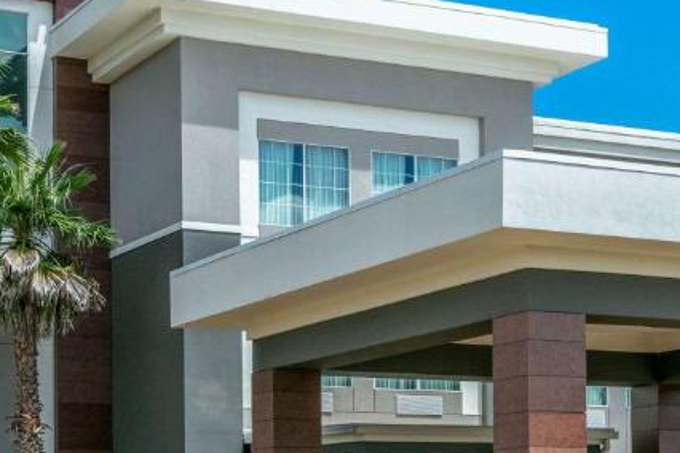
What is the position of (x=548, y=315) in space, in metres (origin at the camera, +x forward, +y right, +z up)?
(24.83, 2.82, -1.20)

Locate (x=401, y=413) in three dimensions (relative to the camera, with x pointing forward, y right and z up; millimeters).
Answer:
(37941, 1270, -3862)

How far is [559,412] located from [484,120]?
13231 mm

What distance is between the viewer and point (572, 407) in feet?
81.6

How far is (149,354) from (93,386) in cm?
220

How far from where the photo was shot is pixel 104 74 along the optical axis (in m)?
37.1

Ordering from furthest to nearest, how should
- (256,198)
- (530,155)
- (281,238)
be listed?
(256,198) > (281,238) > (530,155)

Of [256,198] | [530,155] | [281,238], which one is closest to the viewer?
[530,155]

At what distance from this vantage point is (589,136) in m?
45.9

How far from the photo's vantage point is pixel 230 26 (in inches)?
1355

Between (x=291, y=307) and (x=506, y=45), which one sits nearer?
(x=291, y=307)

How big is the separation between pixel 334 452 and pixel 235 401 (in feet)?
7.14

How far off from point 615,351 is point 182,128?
9291 mm

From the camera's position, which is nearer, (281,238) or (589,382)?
(281,238)

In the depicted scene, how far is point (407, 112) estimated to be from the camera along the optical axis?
3660 cm

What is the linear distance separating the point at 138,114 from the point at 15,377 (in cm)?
559

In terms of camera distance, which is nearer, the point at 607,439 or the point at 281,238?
the point at 281,238

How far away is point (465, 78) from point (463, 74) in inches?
4.0

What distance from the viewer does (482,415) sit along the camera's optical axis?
38.2 m

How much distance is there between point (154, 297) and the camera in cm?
3506

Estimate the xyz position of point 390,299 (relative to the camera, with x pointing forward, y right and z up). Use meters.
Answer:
(27.98, 0.77, -1.10)

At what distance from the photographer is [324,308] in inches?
1173

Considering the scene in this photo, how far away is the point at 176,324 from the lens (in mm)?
33317
